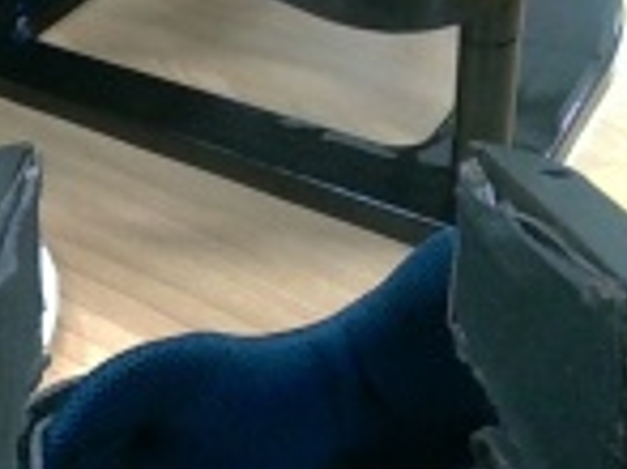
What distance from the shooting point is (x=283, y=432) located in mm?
180

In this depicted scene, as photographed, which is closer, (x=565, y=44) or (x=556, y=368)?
(x=556, y=368)

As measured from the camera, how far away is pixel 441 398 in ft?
0.576

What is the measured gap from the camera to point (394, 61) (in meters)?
0.376

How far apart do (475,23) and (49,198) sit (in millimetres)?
165

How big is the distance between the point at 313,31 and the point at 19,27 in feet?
0.425

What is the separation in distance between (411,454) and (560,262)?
0.376 feet

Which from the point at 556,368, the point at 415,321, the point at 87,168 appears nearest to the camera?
the point at 556,368

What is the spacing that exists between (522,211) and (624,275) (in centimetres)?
1.8

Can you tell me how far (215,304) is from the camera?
288mm

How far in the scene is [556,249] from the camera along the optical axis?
3.43 inches

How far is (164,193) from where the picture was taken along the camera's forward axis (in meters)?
0.325

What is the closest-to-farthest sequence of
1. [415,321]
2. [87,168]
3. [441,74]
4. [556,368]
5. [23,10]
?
1. [556,368]
2. [415,321]
3. [87,168]
4. [441,74]
5. [23,10]

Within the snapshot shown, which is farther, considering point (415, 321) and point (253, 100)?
point (253, 100)

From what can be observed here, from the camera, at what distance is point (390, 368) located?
0.568ft

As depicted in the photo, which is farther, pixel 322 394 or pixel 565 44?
pixel 565 44

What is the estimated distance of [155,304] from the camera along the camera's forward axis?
0.288 m

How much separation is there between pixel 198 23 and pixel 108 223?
128mm

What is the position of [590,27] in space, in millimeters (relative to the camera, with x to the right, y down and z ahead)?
(102, -79, 363)

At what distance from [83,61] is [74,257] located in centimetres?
10.2

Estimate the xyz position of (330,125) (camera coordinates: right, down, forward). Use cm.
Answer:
(0.5, -4.1, 34.9)

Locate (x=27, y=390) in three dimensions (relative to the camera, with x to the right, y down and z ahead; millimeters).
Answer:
(-29, 16, 91)

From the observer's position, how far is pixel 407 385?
0.174 meters
